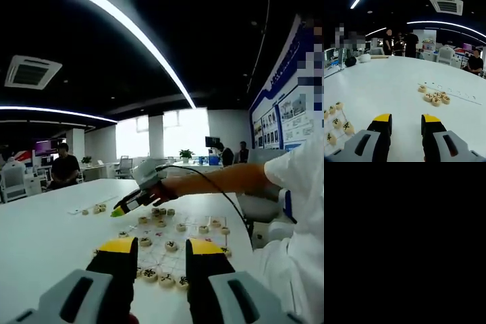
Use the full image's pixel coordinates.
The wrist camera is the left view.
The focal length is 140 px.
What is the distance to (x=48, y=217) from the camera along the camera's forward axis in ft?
1.274

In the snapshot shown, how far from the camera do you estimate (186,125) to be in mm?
4843

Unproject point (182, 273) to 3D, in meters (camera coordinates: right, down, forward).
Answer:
(0.037, 0.188, 0.187)

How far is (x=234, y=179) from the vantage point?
388 millimetres

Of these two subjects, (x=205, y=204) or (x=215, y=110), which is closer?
(x=205, y=204)

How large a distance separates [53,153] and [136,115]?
366.9 cm

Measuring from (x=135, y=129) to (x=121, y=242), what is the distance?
228.46 inches

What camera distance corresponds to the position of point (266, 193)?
3.463 feet

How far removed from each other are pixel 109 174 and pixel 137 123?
247.3 cm

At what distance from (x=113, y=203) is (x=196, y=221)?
373 mm

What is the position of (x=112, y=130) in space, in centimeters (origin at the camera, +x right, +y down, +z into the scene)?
(-216.7, -144.3, 596.3)

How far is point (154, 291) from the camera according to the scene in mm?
150

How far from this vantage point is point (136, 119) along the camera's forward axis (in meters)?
5.622

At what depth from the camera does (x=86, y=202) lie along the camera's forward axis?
0.599 metres

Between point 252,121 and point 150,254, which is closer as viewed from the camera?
point 150,254

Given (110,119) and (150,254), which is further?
(110,119)

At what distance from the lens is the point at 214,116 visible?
448.5 centimetres
